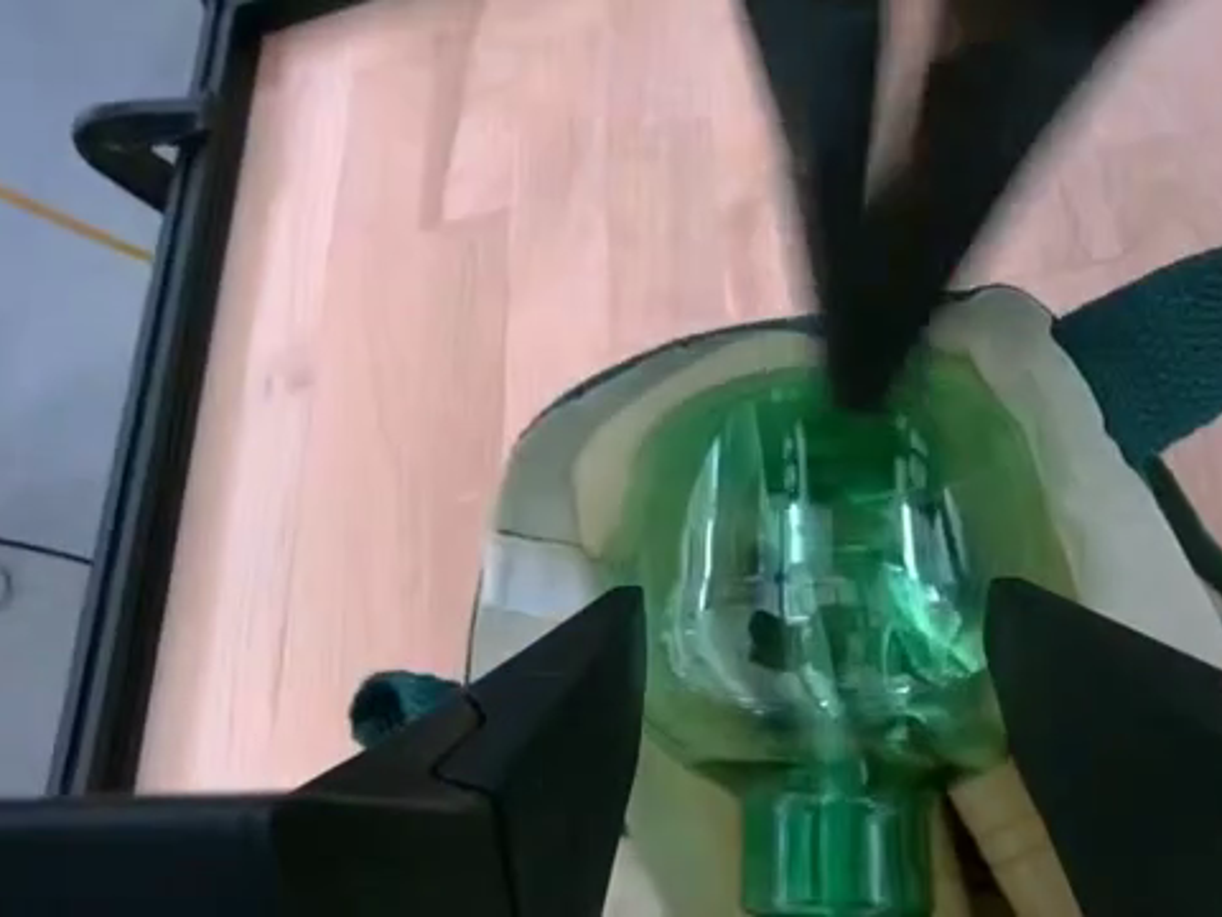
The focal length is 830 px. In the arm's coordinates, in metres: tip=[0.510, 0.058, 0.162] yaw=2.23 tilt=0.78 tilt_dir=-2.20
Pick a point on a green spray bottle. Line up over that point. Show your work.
Green spray bottle: pixel (818, 599)
Going straight down, the gripper lands at: (820, 624)
Error right in the image ~ -0.001 m
Error up in the image ~ 0.004 m
Image right, in the arm's axes = (cos(yaw), sin(yaw)) = (cos(2.23), sin(2.23)) = (-0.612, 0.790)
Image up, in the arm's axes = (-sin(yaw), cos(yaw)) = (-0.790, -0.612)
Move = error right * image right + error up * image up = -0.001 * (-0.612, 0.790) + 0.004 * (-0.790, -0.612) = (-0.003, -0.003) m
New position = tip + move = (0.510, 0.058) + (-0.003, -0.003) = (0.507, 0.055) m
Length of the move = sqrt((-0.003)**2 + (-0.003)**2) = 0.004 m
Lined up already (within 0.02 m)? 0.004 < 0.02, so yes
